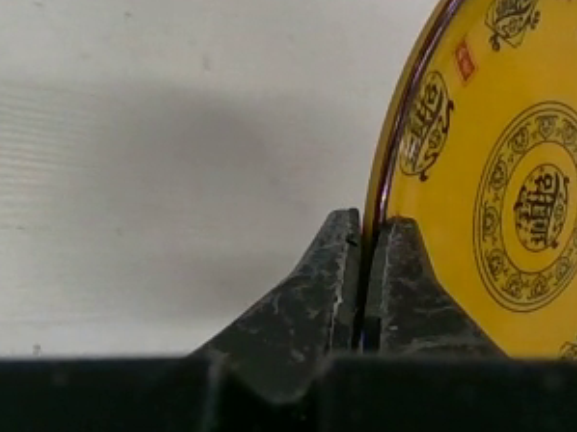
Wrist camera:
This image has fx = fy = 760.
Measure how far the point at <475, 296> and the point at <201, 276> are from each other. Answer in cm. Answer in JSON.
Answer: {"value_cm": 13.2}
Estimate the distance that separates the point at <118, 66> and the point at <516, 188>. Answer in cm. Answer in JSON.
Answer: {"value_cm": 15.8}
From where this photo was taken, how far away is the point at <464, 344> in cm? Answer in JSON.
Answer: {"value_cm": 8.3}
How much further away from here is the point at <425, 14> than the point at <201, 276> in cm? Answer in JSON.
Answer: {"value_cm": 5.8}
From the point at <346, 274>, how far is the point at <464, 344> in cm? Answer in JSON.
Answer: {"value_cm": 2.9}
The point at <346, 274> is how far from the camera in cm? Answer in JSON.
Answer: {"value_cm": 10.9}
i need the depth for the point at <475, 296>
Answer in cm. Answer in JSON.
Answer: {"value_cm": 18.6}
Which sits closer to the camera, the point at <118, 66> or the point at <516, 188>, in this frame? Answer in JSON.
Answer: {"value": "point at <516, 188>"}
